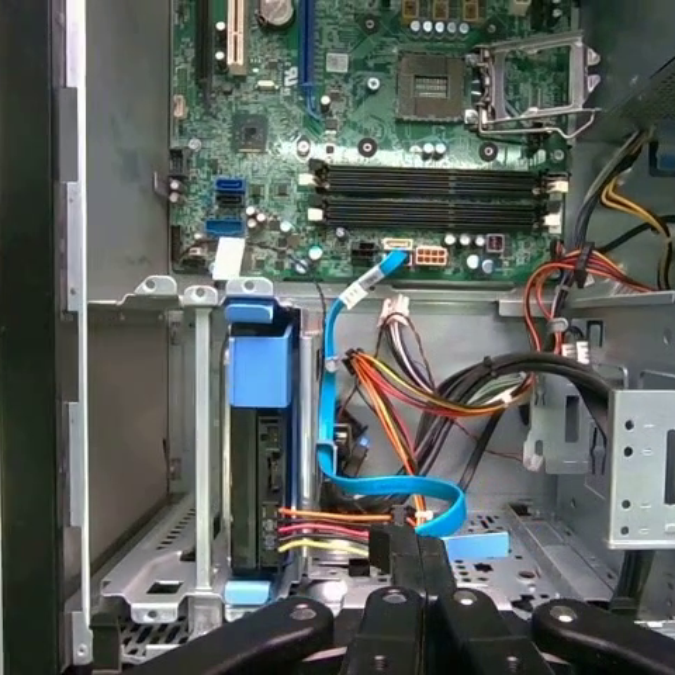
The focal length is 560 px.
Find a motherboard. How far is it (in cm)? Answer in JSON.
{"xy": [329, 148], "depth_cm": 33.8}
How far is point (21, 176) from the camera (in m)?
0.183
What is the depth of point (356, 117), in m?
0.339
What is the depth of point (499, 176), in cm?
33.8
